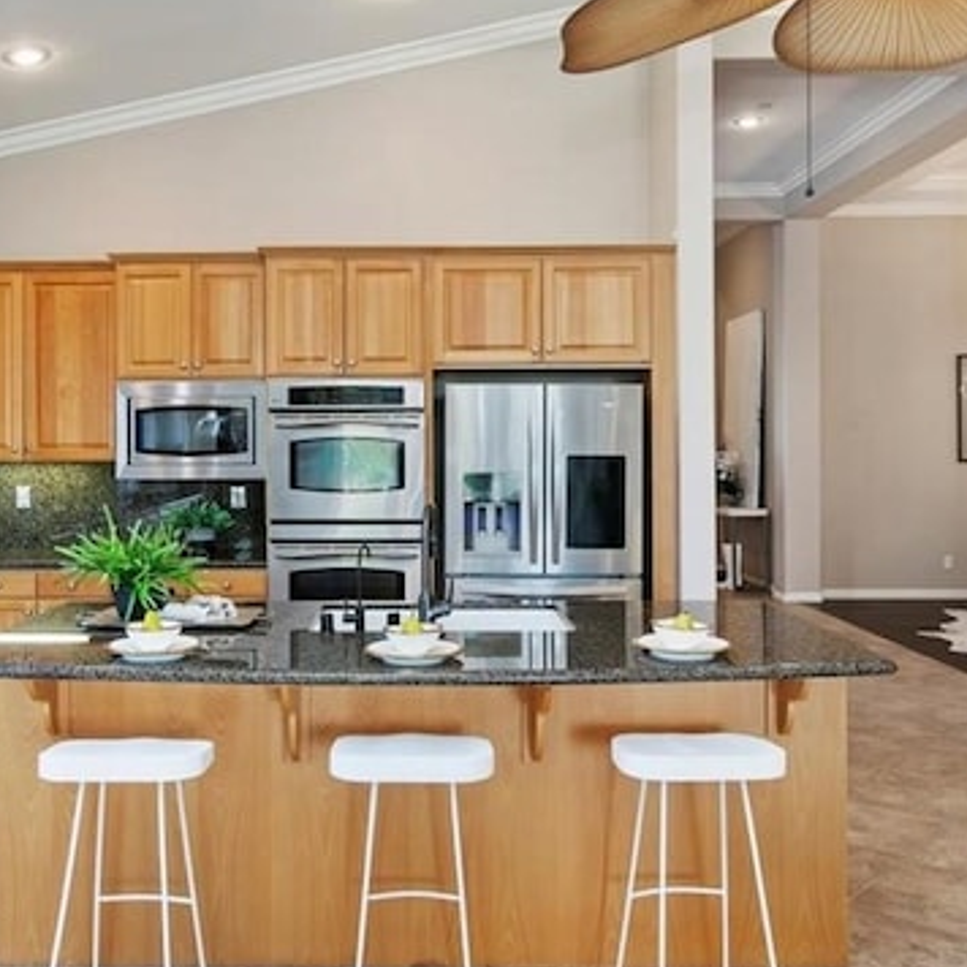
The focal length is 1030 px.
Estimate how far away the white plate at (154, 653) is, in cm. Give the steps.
Edge pixels: (110, 652), (199, 648)
True span: about 22.5 cm
Span in pixels = sqrt((199 - 110)^2 + (652 - 648)^2) = 89 px
Distance from the camera = focal length * true span / span in pixels = 1030 * 22.5 / 89 = 260.4 cm
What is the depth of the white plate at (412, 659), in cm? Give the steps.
Edge pixels: (366, 651), (458, 651)
True span: about 22.5 cm
Span in pixels = 458 - 366 = 92 px
Distance from the camera = focal length * true span / span in pixels = 1030 * 22.5 / 92 = 251.9 cm
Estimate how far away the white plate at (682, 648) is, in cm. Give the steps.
Edge pixels: (635, 645), (729, 648)
True span: about 23.6 cm
Span in pixels = sqrt((729 - 635)^2 + (648 - 645)^2) = 94 px
Distance from the camera = focal length * true span / span in pixels = 1030 * 23.6 / 94 = 258.6 cm
